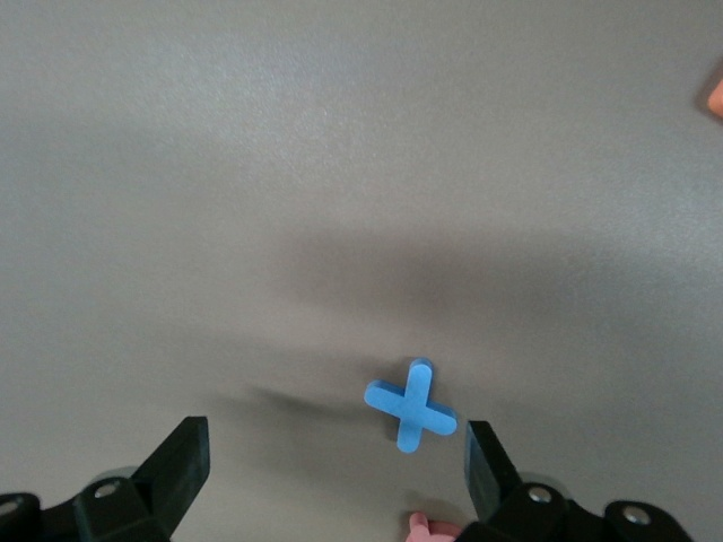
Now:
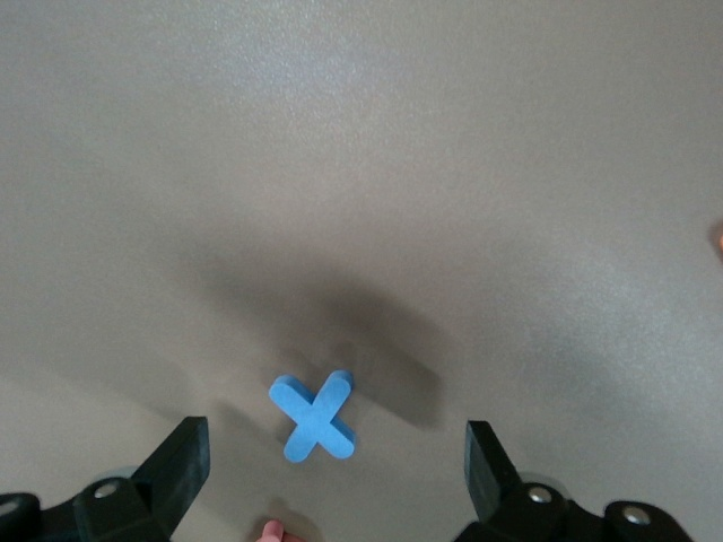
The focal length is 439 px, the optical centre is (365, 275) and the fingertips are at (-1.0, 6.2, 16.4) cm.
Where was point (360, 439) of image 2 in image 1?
[459, 412]
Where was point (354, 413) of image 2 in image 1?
[444, 391]
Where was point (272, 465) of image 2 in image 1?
[394, 462]
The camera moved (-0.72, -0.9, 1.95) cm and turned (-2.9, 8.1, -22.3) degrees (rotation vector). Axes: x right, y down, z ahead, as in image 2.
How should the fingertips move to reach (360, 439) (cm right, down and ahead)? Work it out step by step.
Match in image 1: (459, 412)
Lens distortion: small
Without the rotation = (459, 412) rotated by (2.9, -8.1, 22.3) degrees = (343, 400)
Disparity in y = 400 - 439 = -39 px
Pixels from centre = 400 - 275 = 125 px
Depth = (focal length * move down - pixels from centre * move ahead) / disparity = (439 * (-0.9) - 125 * 1.95) / (-39) = (-395.1 - 243.75) / (-39) = -638.85 / (-39) = 16.4 cm
Right of the camera = (x - centre x) * depth / focal length = (360 - 365) * 16.4 / 439 = -0.2 cm
Down from the camera = (y - centre y) * depth / focal length = (439 - 275) * 16.4 / 439 = 6.1 cm
Offset = (right, down, depth) - fingertips = (-0.2, 6.1, 16.4) - (-1.0, 6.2, 16.4) = (0.8, -0.1, 0.0) cm
If I closed now, would that point be between the fingertips? yes
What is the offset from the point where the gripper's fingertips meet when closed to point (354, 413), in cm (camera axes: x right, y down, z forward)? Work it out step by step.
Match in image 1: (444, 391)
Lens distortion: small
Without the rotation = (444, 391) rotated by (2.9, -8.1, 22.3) degrees = (338, 376)
Disparity in y = 376 - 413 = -37 px
Pixels from centre = 376 - 275 = 101 px
Depth = (focal length * move down - pixels from centre * move ahead) / disparity = (439 * (-0.9) - 101 * 1.95) / (-37) = (-395.1 - 196.95) / (-37) = -592.05 / (-37) = 16.0 cm
Right of the camera = (x - centre x) * depth / focal length = (354 - 365) * 16.0 / 439 = -0.4 cm
Down from the camera = (y - centre y) * depth / focal length = (413 - 275) * 16.0 / 439 = 5.0 cm
Offset = (right, down, depth) - fingertips = (-0.4, 5.0, 16.0) - (-1.0, 6.2, 16.4) = (0.6, -1.2, -0.4) cm
If I closed now, would that point be between the fingertips? maybe
